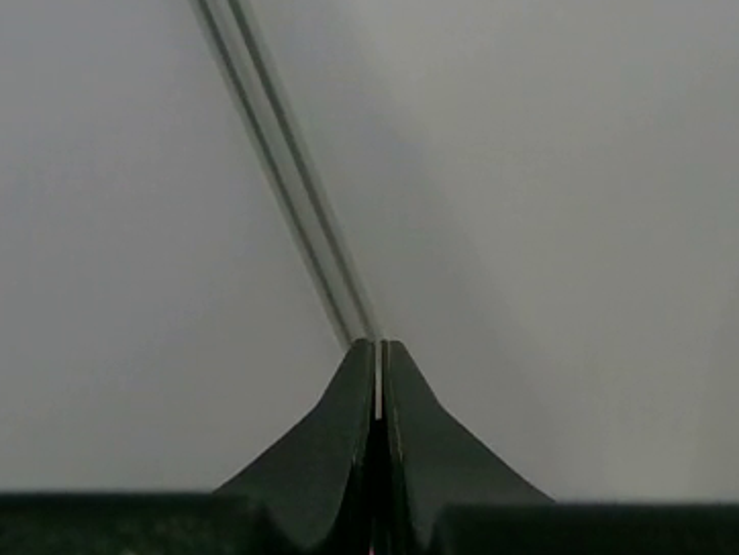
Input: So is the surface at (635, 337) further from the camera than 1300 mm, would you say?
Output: Nope
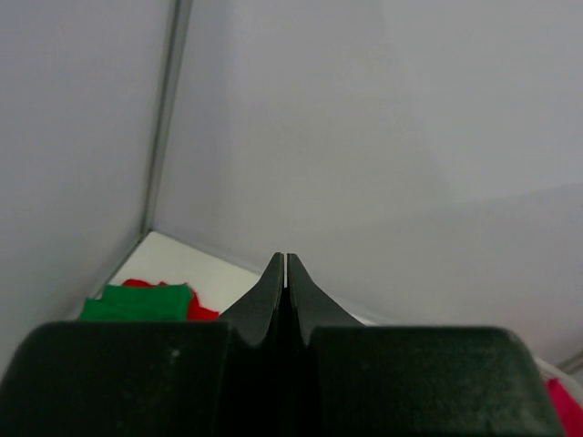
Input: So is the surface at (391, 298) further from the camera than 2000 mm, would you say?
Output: Nope
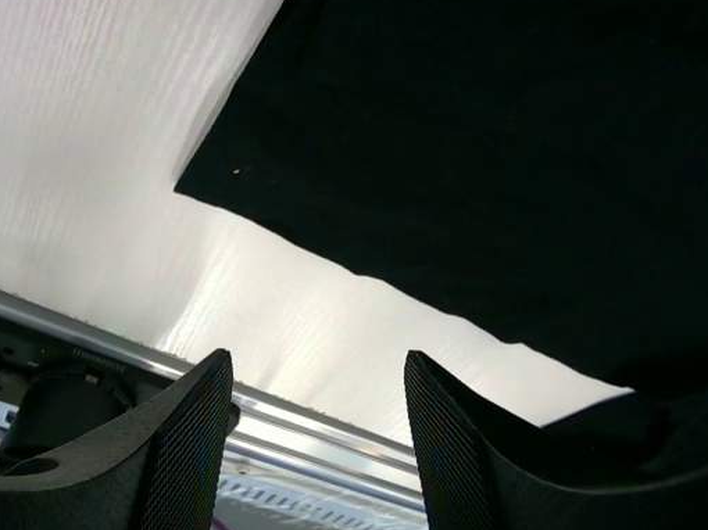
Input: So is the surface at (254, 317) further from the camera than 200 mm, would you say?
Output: Yep
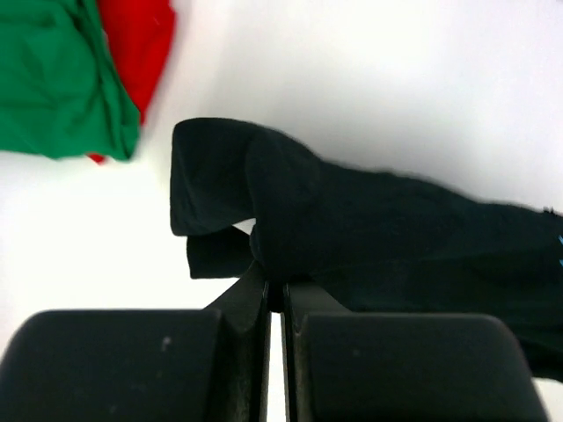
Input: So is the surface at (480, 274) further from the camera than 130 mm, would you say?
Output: Yep
